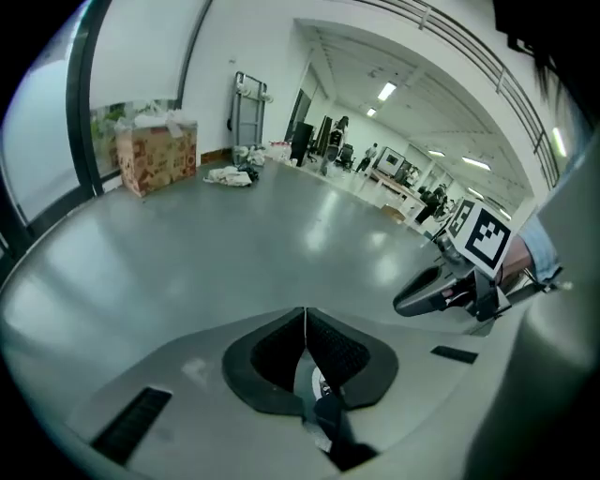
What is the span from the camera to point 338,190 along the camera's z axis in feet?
6.828

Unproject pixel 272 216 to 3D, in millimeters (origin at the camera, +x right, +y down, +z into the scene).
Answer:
(-234, -170, 1019)

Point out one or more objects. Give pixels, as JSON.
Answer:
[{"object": "metal trolley", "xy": [246, 108]}, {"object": "printed cardboard box", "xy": [155, 155]}]

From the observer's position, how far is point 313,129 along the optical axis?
3.013 metres

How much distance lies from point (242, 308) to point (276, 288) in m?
0.174

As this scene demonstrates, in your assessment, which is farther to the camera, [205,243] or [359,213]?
[359,213]

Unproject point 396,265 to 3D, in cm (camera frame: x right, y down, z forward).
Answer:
(78.9, 22.9, 108.4)

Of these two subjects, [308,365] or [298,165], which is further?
[298,165]

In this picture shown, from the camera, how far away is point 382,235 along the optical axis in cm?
142.5

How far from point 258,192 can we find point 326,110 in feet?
21.664

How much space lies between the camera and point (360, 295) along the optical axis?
74.0 cm

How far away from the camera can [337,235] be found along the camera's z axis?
3.642 feet

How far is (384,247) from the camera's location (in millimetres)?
1252

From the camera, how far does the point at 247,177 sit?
1.206 metres

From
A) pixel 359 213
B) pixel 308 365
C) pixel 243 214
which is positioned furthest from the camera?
pixel 359 213

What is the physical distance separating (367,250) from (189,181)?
1640 mm

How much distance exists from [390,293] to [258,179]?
1584mm

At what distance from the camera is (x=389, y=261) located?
1095 millimetres
